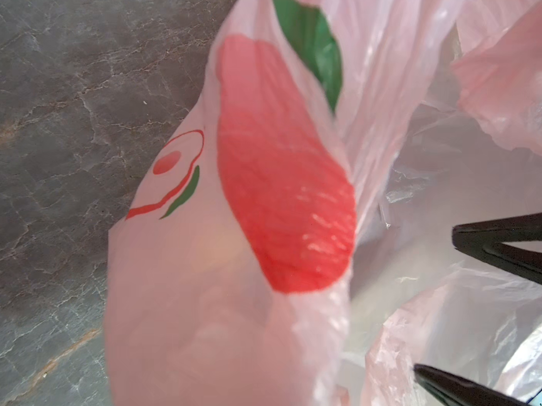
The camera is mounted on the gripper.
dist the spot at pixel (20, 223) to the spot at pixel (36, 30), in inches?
Around 6.2 inches
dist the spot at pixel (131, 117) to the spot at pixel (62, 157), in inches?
Around 2.5 inches
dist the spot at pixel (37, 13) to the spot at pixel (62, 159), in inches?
Around 5.0 inches
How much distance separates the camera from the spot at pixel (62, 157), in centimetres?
Around 23.5 centimetres
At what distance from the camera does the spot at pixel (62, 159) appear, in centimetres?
Around 23.5 centimetres
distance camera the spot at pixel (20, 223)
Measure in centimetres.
Around 22.3 centimetres
